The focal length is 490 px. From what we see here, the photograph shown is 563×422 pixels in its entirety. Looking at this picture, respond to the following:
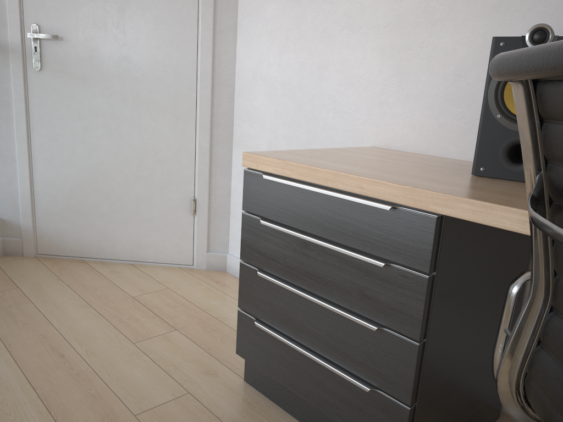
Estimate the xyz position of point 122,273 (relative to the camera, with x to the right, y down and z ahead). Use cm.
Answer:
(-79, 31, 242)

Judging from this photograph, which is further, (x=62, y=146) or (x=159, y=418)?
(x=62, y=146)

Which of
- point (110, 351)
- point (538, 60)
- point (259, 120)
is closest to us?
point (538, 60)

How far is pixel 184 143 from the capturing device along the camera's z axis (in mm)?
2401

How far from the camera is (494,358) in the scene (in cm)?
84

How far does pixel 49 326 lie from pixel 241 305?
2.83 feet

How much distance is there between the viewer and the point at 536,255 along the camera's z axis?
732 mm

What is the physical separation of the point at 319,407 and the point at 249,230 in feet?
1.69

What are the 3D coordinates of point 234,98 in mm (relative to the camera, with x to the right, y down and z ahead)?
(-226, -540, 2342)

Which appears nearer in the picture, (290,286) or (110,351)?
(290,286)

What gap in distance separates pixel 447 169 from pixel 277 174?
45 cm

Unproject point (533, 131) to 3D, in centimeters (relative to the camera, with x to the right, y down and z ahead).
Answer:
(35, -11, 68)

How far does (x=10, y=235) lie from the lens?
2554 millimetres

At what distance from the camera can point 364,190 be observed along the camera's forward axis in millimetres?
1085

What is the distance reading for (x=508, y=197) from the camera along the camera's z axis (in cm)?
95

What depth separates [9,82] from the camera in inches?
93.3

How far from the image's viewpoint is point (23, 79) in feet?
7.72

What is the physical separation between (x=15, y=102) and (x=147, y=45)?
2.35ft

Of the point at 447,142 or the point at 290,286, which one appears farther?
the point at 447,142

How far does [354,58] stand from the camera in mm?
1795

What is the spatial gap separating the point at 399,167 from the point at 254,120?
1.11 meters

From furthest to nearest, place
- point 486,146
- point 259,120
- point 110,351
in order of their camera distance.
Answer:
1. point 259,120
2. point 110,351
3. point 486,146

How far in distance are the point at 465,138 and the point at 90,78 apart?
176 cm
